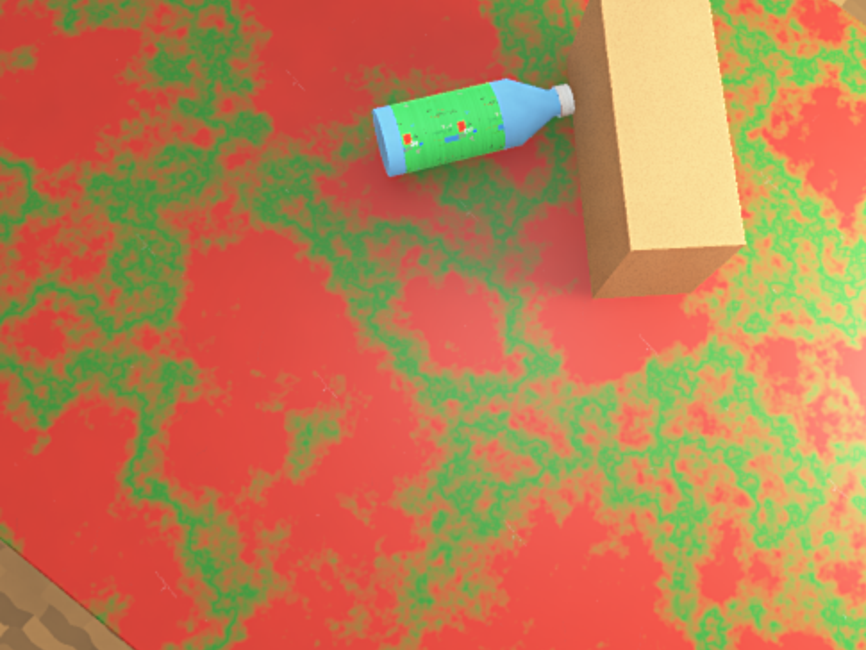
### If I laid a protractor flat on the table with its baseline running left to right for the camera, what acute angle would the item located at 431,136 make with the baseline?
Approx. 16°

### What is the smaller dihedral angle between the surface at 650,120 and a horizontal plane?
Approx. 0°

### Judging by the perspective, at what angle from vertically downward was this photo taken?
Approx. 12°

